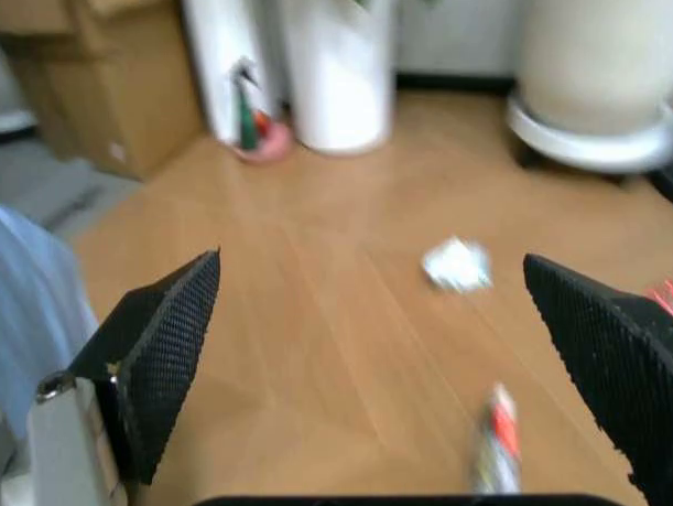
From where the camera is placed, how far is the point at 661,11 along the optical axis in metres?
0.73

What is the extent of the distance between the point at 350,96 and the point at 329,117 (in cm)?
8.3

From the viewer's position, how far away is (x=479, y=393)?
1.971 ft

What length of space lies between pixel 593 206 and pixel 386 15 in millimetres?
693

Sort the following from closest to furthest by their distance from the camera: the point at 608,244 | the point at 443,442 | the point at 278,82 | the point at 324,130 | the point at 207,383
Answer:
the point at 443,442 < the point at 207,383 < the point at 608,244 < the point at 324,130 < the point at 278,82

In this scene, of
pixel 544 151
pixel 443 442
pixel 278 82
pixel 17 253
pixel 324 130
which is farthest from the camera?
pixel 278 82

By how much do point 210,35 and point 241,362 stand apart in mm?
895

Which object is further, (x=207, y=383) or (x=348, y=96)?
(x=348, y=96)

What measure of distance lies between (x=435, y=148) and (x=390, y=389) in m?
0.74

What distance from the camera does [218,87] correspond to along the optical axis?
125.2 cm

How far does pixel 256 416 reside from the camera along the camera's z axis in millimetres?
612

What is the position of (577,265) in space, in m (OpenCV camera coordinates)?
(0.526, 0.020, 0.770)

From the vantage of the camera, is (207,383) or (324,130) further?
(324,130)

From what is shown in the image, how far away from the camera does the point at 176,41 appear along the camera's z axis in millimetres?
1246

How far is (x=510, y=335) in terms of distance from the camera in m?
0.67

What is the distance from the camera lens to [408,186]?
1034 millimetres

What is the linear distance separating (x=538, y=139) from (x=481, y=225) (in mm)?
265

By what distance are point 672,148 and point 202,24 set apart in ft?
4.60

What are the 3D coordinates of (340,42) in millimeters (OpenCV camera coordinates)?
(12, -461, 1037)

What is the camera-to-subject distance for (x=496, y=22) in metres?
1.31

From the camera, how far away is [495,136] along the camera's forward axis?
118.3 centimetres

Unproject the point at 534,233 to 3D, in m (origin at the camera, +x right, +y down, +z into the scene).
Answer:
(0.476, -0.036, 0.852)

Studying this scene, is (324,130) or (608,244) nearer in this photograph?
(608,244)
